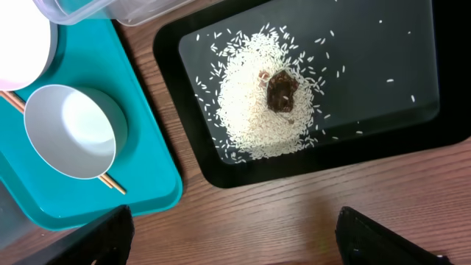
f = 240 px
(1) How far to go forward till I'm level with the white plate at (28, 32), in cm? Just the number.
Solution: 23.9
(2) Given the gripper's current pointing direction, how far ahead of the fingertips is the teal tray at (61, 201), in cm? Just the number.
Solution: 23.6
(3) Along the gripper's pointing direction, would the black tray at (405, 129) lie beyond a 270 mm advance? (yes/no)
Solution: no
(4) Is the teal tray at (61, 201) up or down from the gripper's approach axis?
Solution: down
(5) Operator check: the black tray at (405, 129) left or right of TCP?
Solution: right
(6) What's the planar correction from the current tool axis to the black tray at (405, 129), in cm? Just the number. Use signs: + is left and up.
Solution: (-18.3, -3.3)
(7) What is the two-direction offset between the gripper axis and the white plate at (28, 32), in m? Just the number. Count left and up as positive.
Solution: (0.252, 0.062)
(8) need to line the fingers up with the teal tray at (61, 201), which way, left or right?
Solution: left
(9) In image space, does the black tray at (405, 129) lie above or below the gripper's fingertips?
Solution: above
